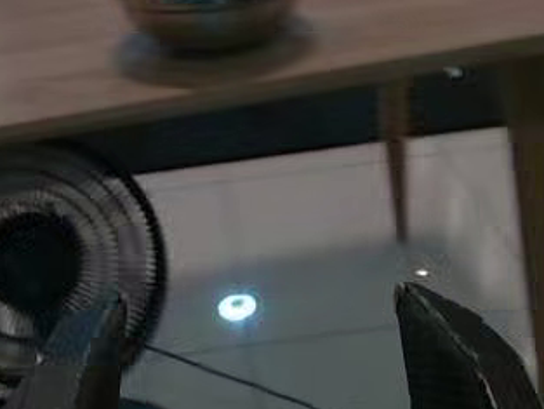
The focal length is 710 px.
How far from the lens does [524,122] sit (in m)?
0.735

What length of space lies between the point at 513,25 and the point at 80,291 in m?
0.567

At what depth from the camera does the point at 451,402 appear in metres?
0.090

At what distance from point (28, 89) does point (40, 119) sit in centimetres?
5.6

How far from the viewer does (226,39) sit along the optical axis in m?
0.596

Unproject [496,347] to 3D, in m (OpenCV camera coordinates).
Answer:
(0.029, 0.018, 0.093)

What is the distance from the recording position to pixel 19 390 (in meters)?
0.083

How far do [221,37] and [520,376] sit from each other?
53.9 cm

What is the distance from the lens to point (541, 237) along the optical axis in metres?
0.772

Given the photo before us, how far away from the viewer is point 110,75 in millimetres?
579

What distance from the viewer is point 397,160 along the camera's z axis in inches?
55.12

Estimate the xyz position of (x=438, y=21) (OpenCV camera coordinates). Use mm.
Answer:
(140, -155, 615)

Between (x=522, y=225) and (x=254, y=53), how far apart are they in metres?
0.368

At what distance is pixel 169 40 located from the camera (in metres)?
0.605

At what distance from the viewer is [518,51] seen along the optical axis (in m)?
0.593

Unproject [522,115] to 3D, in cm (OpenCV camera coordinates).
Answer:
(24.9, -8.8, 73.2)
